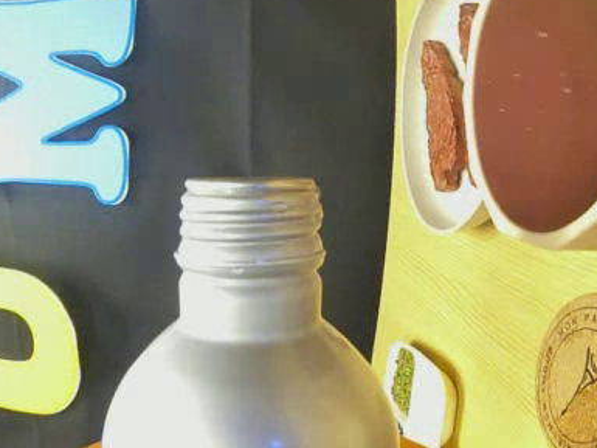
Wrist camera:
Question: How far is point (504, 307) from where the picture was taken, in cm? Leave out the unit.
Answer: 27.4

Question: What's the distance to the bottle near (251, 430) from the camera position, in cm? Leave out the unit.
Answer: 8.4

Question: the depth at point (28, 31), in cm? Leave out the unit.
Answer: 57.1

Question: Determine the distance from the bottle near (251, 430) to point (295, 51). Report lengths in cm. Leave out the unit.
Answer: 57.7

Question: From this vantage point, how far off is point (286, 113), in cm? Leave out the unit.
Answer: 59.8

